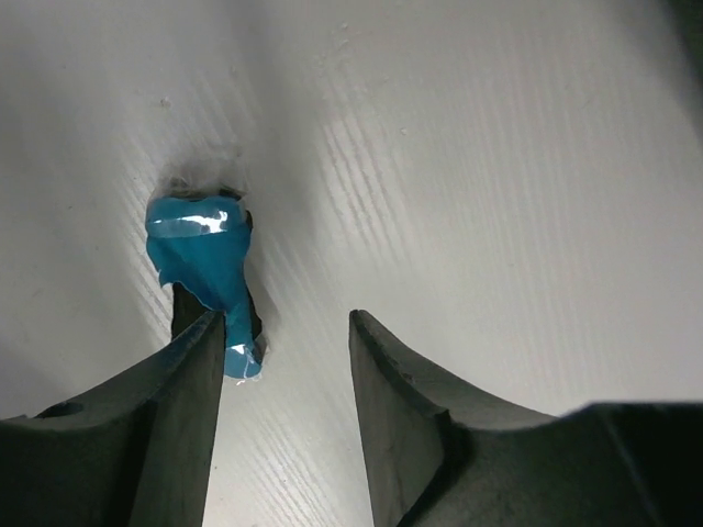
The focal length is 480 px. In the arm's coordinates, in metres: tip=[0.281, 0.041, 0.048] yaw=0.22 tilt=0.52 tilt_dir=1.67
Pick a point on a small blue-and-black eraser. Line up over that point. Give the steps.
Small blue-and-black eraser: at (205, 258)
Where the gripper would land: (278, 269)
Error right in the image ~ -0.025 m
Error up in the image ~ 0.015 m
Image right, in the arm's axes = (cos(yaw), sin(yaw)) = (cos(0.22), sin(0.22)) = (0.976, 0.218)
Image up, in the arm's axes = (-sin(yaw), cos(yaw)) = (-0.218, 0.976)
Move = error right * image right + error up * image up = -0.025 * (0.976, 0.218) + 0.015 * (-0.218, 0.976) = (-0.028, 0.009) m
Goal = tip + move = (0.281, 0.041) + (-0.028, 0.009) = (0.253, 0.050) m
Length of the move = sqrt((-0.028)**2 + 0.009**2) = 0.029 m
Lined up already (within 0.02 m)? 0.029 >= 0.02, so no
